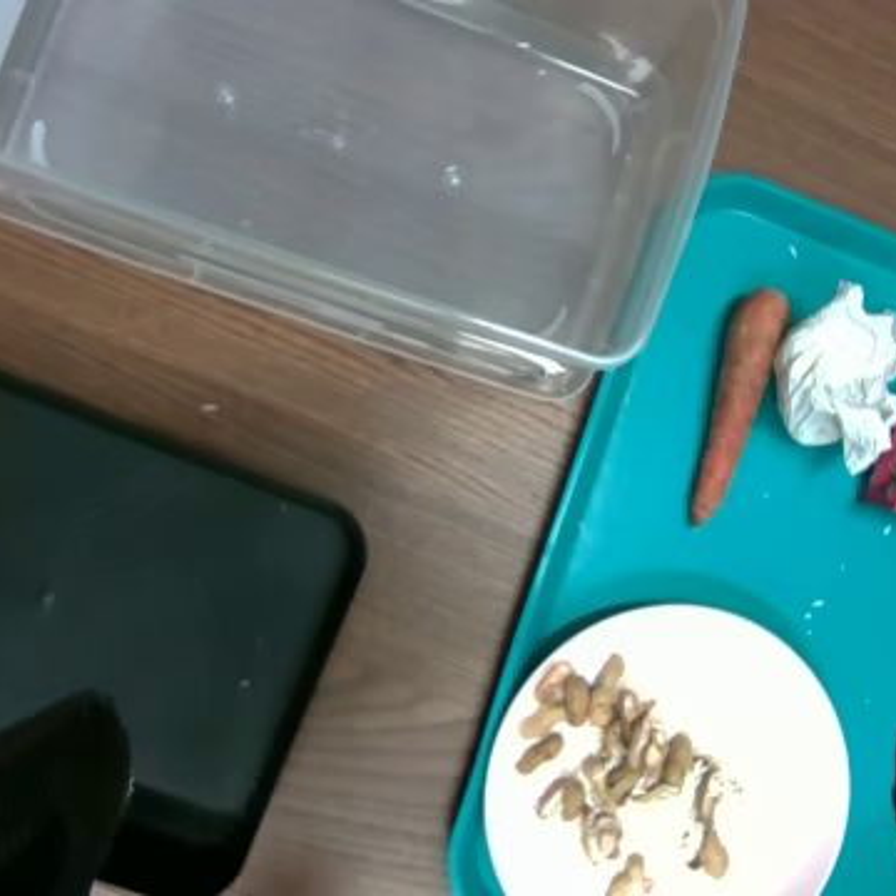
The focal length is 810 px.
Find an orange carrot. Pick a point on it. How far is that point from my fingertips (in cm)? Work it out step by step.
Where the fingertips would meet: at (506, 736), depth ≈ 9.5 cm
Orange carrot: at (765, 309), depth ≈ 40.9 cm
Ahead = object depth − fingertip depth = 40.9 − 9.5 = 31.4 cm
Right of the fingertips ≈ 12.8 cm
Down from the fingertips ≈ -10.5 cm
Total distance = √(ahead² + right² + down²) = √(31.4² + 12.8² + (-10.5)²) = 35.5 cm
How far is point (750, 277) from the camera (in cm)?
43.8
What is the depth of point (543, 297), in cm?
42.0
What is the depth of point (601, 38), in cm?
41.4
